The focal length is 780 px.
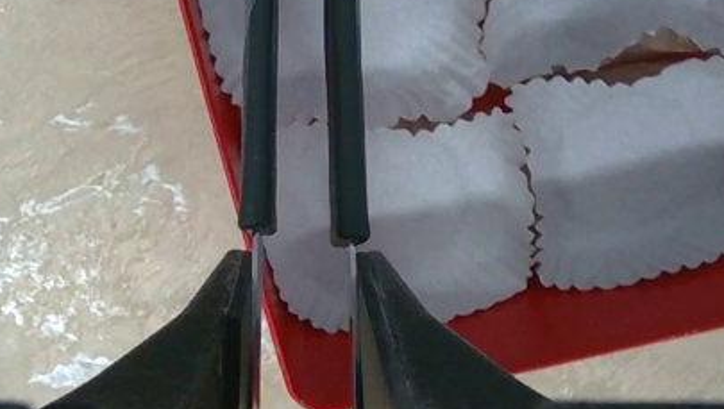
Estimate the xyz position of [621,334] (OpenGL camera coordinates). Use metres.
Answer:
(0.071, -0.036, -0.219)

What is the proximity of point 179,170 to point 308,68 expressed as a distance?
5.5 centimetres

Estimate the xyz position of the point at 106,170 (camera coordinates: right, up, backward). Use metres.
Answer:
(-0.083, 0.011, -0.248)

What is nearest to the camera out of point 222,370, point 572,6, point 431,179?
point 222,370

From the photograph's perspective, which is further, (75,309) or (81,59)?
(75,309)

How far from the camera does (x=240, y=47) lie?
22.2cm

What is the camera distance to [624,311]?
23.0 centimetres

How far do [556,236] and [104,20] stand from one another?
157 mm

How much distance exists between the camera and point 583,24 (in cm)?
22.5

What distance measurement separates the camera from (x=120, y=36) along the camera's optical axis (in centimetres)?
23.4

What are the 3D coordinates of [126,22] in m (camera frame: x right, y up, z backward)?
(-0.073, 0.056, -0.233)

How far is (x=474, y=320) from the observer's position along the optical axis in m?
0.245

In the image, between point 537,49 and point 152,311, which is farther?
point 152,311

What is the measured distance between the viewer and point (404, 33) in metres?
0.236

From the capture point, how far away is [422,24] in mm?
234

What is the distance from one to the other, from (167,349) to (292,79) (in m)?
0.152

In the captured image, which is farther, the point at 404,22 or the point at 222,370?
the point at 404,22

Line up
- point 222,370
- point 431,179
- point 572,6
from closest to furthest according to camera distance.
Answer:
point 222,370 → point 572,6 → point 431,179

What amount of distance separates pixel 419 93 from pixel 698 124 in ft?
0.299

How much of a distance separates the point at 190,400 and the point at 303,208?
17.7cm

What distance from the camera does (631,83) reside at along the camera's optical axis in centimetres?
23.0

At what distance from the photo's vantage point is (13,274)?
25.7 centimetres

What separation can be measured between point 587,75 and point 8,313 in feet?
0.673
